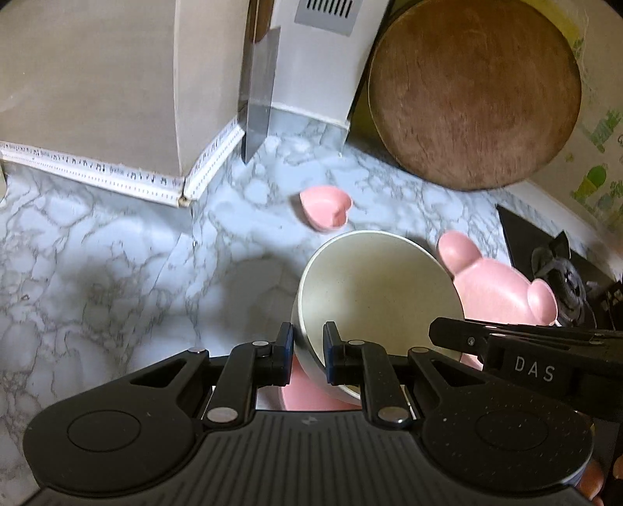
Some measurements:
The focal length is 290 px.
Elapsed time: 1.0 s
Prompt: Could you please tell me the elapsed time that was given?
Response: 1.0 s

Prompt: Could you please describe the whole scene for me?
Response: A black gripper is holding a cream bowl above a marble-patterned countertop. Pink dishes sit on the counter around it, including a small heart-shaped one. A round wooden board leans at the back, with part of a black stove at the right.

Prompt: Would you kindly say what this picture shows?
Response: It shows a black gripper at a cream bowl on a marble-patterned kitchen counter, with pink dishes nearby.

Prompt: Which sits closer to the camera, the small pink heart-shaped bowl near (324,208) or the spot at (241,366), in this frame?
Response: The spot at (241,366)

